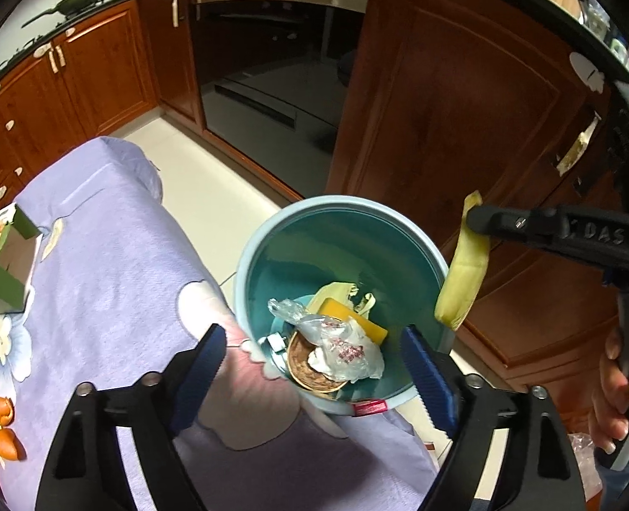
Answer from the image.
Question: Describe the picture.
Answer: An open black gripper is over a floral purple cloth and a teal bin holding some trash, with a second gripper holding something yellow at the right and brown wooden cabinets behind.

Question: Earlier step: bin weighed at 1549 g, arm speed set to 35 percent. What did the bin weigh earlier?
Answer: The bin weighed 1549 g.

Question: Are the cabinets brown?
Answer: Yes, the cabinets are brown.

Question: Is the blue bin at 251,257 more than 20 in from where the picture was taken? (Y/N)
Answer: N

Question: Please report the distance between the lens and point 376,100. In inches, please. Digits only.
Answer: 14.1

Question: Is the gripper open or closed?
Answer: The gripper is open.

